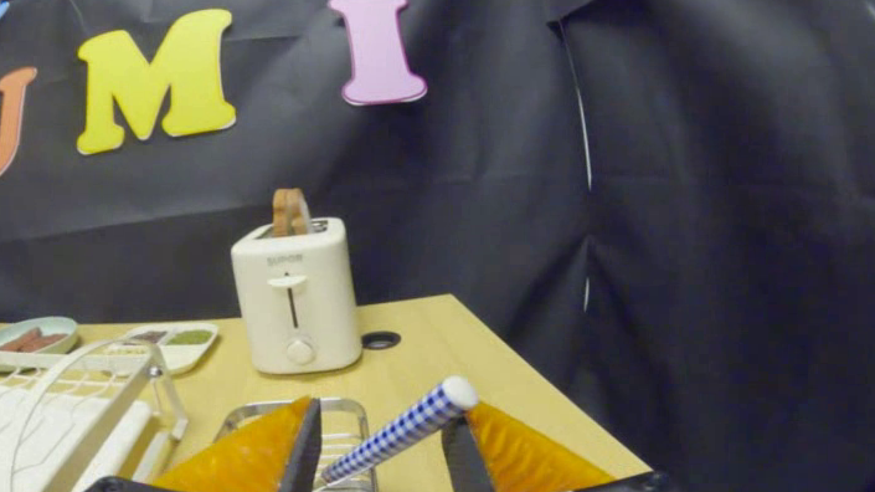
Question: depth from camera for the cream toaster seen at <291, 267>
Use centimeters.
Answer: 37cm

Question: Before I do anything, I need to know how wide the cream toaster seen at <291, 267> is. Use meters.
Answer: 0.12m

